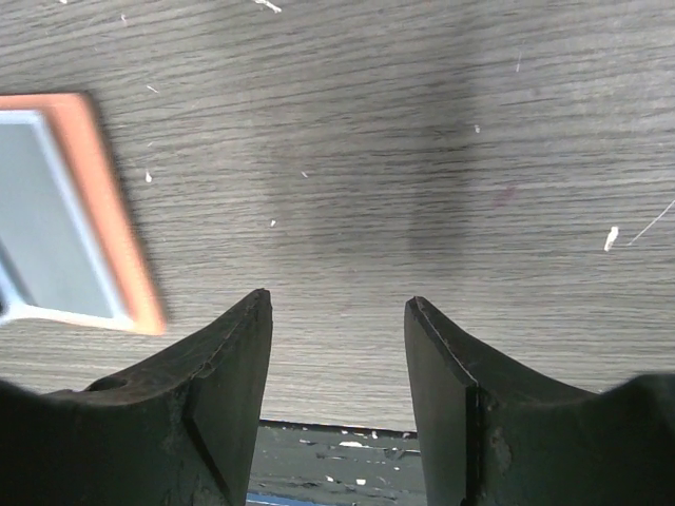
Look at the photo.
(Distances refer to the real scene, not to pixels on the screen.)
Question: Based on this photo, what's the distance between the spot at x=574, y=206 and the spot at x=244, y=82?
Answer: The spot at x=574, y=206 and the spot at x=244, y=82 sit about 4.3 inches from each other.

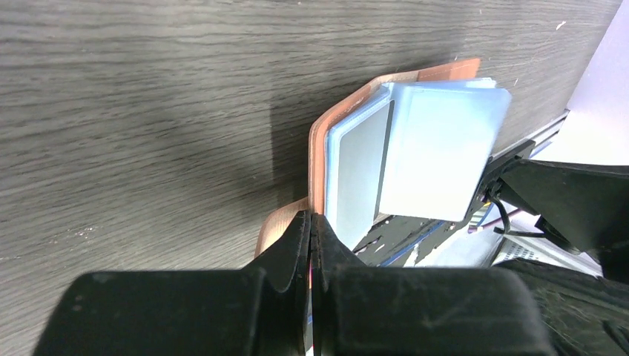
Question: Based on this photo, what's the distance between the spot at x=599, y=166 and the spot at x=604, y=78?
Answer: The spot at x=599, y=166 and the spot at x=604, y=78 sit about 22.6 inches from each other.

